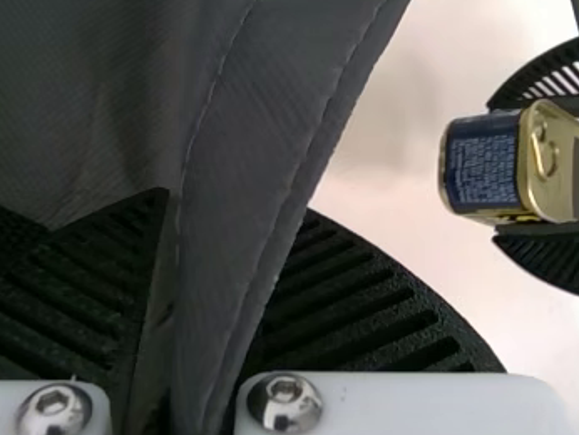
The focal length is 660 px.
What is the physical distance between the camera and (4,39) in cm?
18.8

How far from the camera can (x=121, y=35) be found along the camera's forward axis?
8.70 inches

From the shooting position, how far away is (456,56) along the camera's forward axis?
44.4 cm

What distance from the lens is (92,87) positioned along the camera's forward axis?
8.58 inches

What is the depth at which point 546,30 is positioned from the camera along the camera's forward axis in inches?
19.60

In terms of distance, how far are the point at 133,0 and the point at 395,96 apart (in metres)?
0.227

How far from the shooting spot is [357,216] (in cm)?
39.0

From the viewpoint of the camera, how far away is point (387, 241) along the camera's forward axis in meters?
0.403

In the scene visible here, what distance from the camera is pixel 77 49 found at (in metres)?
0.216

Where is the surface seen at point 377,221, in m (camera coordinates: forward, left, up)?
(0.399, -0.052, -0.002)

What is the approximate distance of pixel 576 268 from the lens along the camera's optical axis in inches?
10.32

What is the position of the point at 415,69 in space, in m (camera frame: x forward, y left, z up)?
(0.424, -0.082, 0.097)

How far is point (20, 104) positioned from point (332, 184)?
20.8 cm

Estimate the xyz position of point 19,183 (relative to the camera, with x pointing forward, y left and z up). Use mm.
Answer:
(205, 87, 11)
